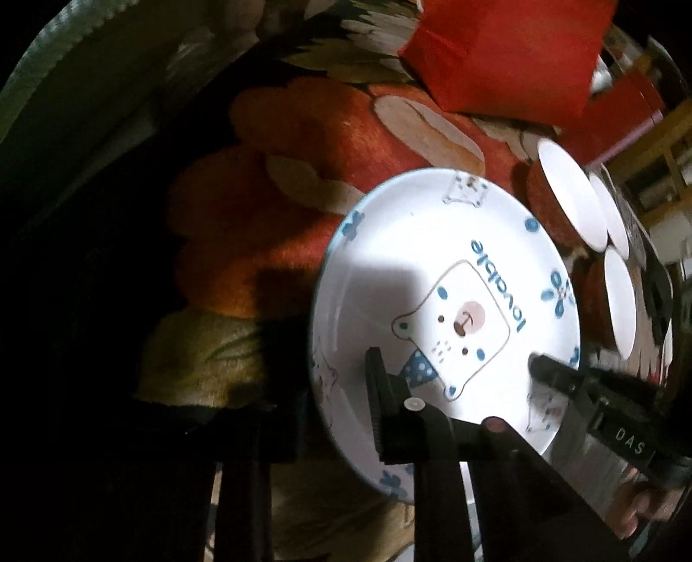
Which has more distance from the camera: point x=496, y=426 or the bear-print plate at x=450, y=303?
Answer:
the bear-print plate at x=450, y=303
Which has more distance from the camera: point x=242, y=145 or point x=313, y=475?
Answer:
point x=242, y=145
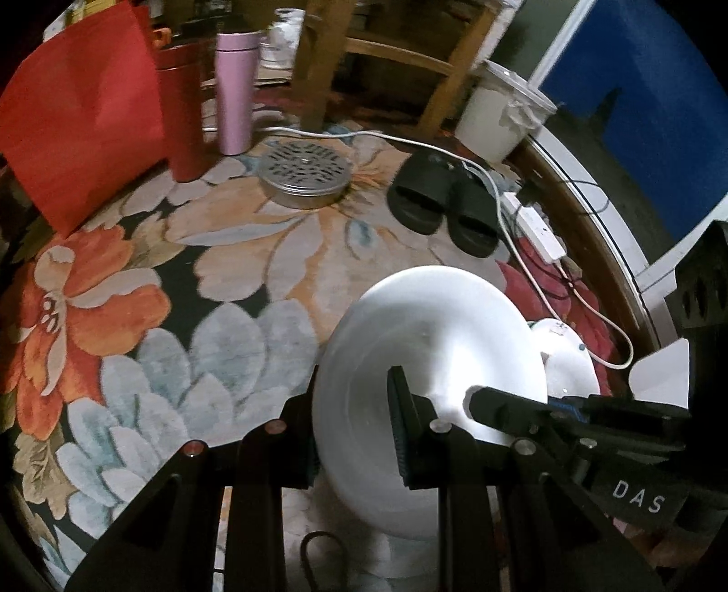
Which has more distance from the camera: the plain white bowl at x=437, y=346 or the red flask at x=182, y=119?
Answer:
the red flask
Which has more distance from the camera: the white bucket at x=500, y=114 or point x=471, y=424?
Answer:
the white bucket at x=500, y=114
